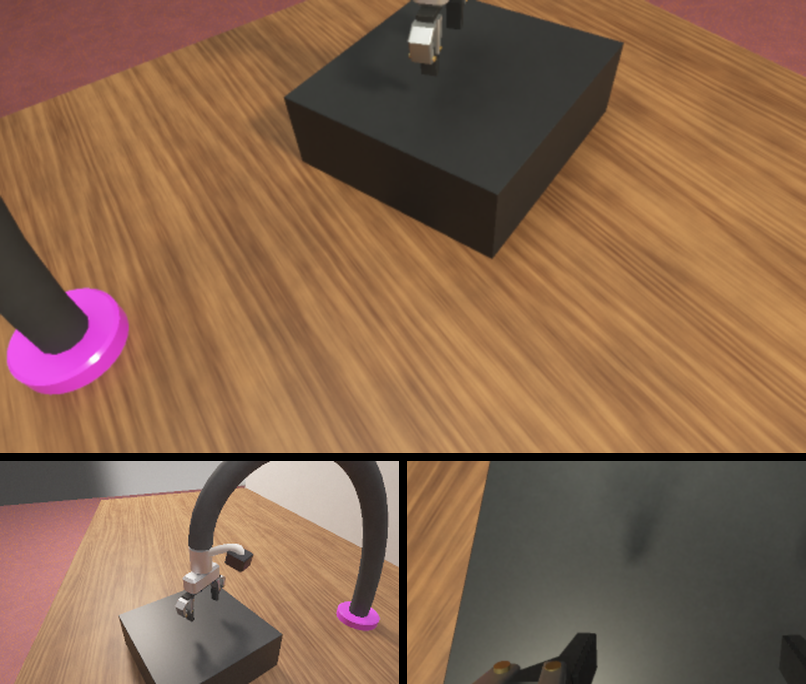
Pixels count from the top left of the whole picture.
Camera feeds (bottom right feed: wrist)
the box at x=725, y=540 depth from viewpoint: 6 inches
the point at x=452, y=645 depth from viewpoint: 7 inches
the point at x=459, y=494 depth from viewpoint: 10 inches
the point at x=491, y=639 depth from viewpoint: 7 inches
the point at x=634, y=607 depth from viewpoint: 6 inches
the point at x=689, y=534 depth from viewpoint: 6 inches
